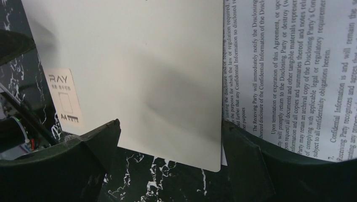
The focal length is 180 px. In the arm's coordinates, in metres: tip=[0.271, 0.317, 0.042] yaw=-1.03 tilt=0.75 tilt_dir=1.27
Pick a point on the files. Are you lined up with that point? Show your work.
Files: at (294, 63)
Where the gripper would land if lowered straight down: (181, 115)
Offset right in the image ≈ 0.080 m
Offset up in the image ≈ 0.051 m
Image right, in the arm's axes = (cos(yaw), sin(yaw)) = (cos(-1.03), sin(-1.03)) = (0.515, -0.857)
Image up, in the arm's axes = (-sin(yaw), cos(yaw)) = (0.857, 0.515)
Move = offset right × image right + offset up × image up = 0.080 × (0.515, -0.857) + 0.051 × (0.857, 0.515) = (0.085, -0.042) m
Goal = tip + move = (0.271, 0.317) + (0.085, -0.042) = (0.356, 0.275) m
Distance to move = √(0.085² + (-0.042)²) = 0.095 m
Lined up (within 0.02 m)? 0.095 ≥ 0.02, so no
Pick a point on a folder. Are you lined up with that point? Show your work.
Folder: at (139, 63)
Where the gripper would land if lowered straight down: (181, 115)
Offset right in the image ≈ -0.043 m
Offset up in the image ≈ 0.045 m
Image right, in the arm's axes = (cos(yaw), sin(yaw)) = (cos(-1.03), sin(-1.03)) = (0.515, -0.857)
Image up, in the arm's axes = (-sin(yaw), cos(yaw)) = (0.857, 0.515)
Move = offset right × image right + offset up × image up = -0.043 × (0.515, -0.857) + 0.045 × (0.857, 0.515) = (0.016, 0.060) m
Goal = tip + move = (0.271, 0.317) + (0.016, 0.060) = (0.287, 0.377) m
Distance to move = √(0.016² + 0.060²) = 0.062 m
Lined up (within 0.02 m)? 0.062 ≥ 0.02, so no
